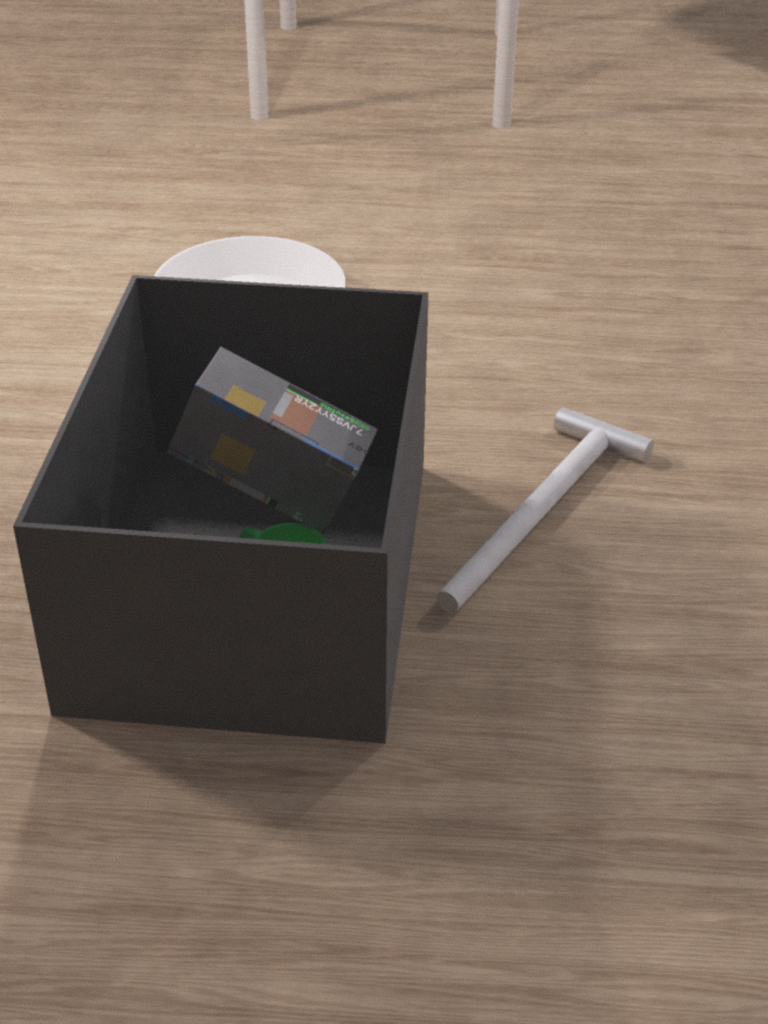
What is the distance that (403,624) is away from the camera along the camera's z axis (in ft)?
4.56

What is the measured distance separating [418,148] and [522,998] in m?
1.45

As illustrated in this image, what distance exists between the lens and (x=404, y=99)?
2343mm

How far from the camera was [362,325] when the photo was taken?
4.822ft

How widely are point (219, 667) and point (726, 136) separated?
1402 millimetres

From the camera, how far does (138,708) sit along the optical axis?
1278mm

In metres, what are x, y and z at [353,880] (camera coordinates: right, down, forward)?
(-0.024, 0.294, 1.161)

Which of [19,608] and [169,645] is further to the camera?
[19,608]

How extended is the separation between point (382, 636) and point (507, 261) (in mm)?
878

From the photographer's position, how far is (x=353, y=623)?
1186 mm

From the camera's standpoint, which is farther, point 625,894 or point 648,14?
point 648,14

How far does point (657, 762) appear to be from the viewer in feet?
4.13

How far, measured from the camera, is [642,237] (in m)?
1.99

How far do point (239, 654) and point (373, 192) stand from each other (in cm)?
104.8

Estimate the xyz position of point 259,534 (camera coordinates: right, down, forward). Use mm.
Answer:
(-117, 21, 1365)

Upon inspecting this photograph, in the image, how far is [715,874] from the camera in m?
1.17

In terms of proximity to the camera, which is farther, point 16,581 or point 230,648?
point 16,581
